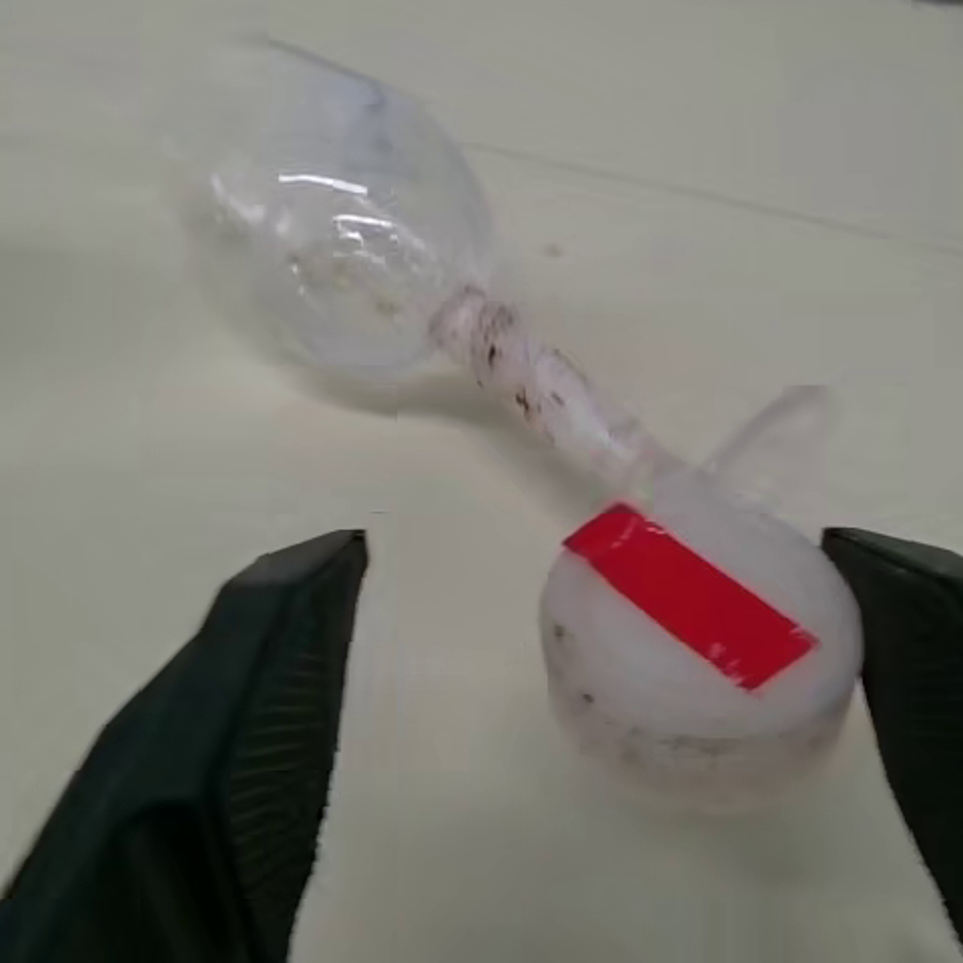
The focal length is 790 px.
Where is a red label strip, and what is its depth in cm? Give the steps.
Pixel: (751, 640)
Edges: (593, 519), (784, 668)
Span in the image = √((784 - 593)² + (668 - 519)²) = 242 px
Real span ≈ 2.7 cm
Distance from the camera = focal length × real span / span in the image = 790 × 2.7 / 242 = 8.8 cm
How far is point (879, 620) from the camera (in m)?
0.084
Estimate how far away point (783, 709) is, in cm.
7.9
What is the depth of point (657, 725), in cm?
8.0
